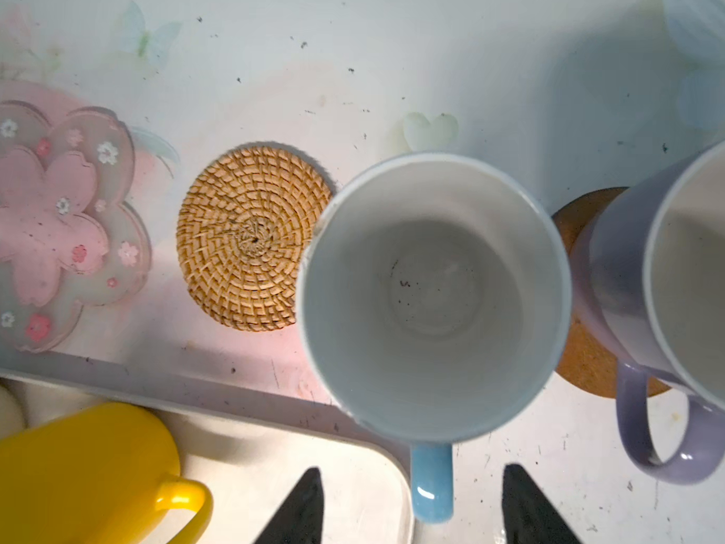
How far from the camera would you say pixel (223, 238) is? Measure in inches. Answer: around 9.4 in
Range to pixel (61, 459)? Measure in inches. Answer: around 7.3 in
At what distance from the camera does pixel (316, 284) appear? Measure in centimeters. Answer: around 11.8 cm
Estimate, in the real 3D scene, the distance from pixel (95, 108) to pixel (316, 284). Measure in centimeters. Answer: around 24.6 cm
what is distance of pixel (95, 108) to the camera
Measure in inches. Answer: around 10.5 in
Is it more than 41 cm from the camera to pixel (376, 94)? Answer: no
